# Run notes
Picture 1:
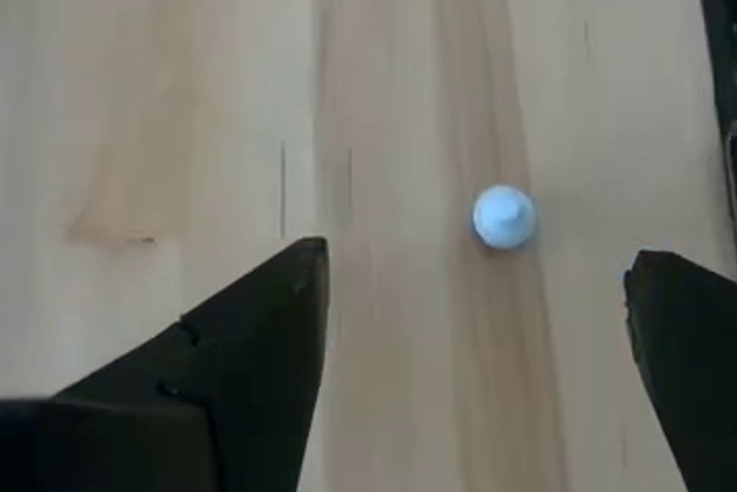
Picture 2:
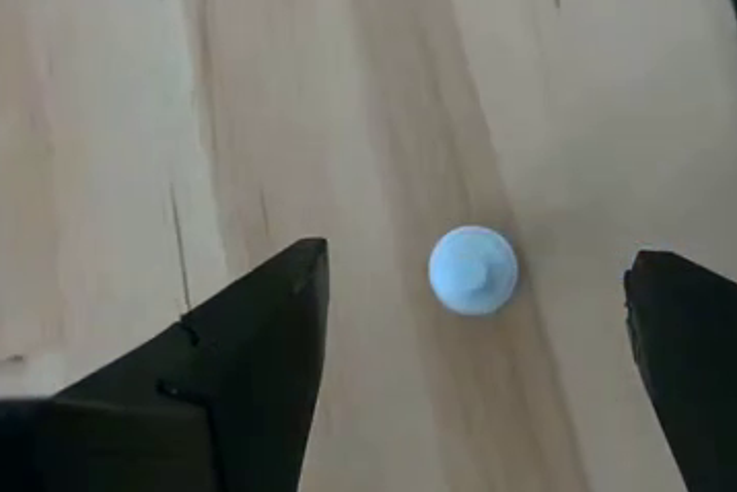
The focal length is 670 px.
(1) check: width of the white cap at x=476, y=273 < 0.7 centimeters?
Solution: no
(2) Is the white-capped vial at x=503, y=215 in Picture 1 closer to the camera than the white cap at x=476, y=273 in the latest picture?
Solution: no
